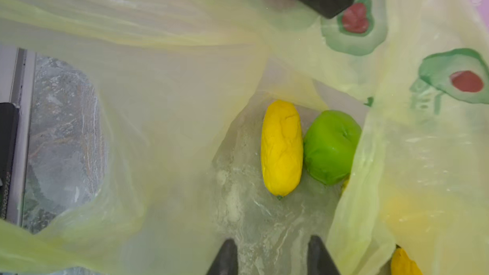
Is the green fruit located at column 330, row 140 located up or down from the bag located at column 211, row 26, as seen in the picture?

down

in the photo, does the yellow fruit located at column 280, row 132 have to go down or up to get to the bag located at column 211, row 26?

up

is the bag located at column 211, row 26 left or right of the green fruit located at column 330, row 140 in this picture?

left

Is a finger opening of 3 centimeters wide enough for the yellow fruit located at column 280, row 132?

no

